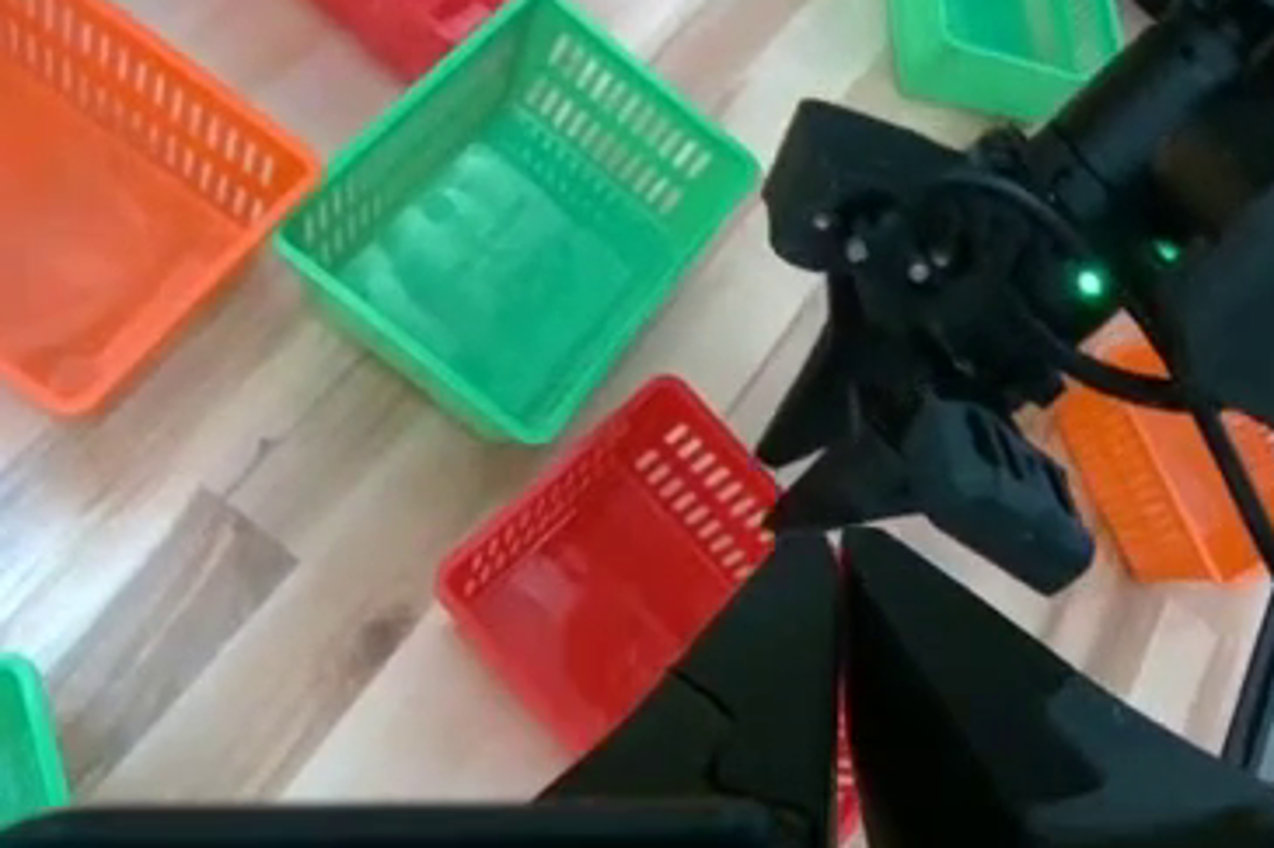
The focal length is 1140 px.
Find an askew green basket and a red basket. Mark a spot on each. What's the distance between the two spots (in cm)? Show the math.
Askew green basket: at (504, 221), depth: about 45.5 cm
Red basket: at (598, 570), depth: about 42.1 cm
Difference in the image plane: about 14.1 cm
Depth difference = 45.5 - 42.1 = 3.4 cm
Total distance = sqrt(difference in the image plane^2 + depth difference^2) = sqrt(14.1^2 + 3.4^2) = 14.5 cm
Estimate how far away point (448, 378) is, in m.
0.364
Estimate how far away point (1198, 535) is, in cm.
50.0
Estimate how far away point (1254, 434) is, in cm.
58.3
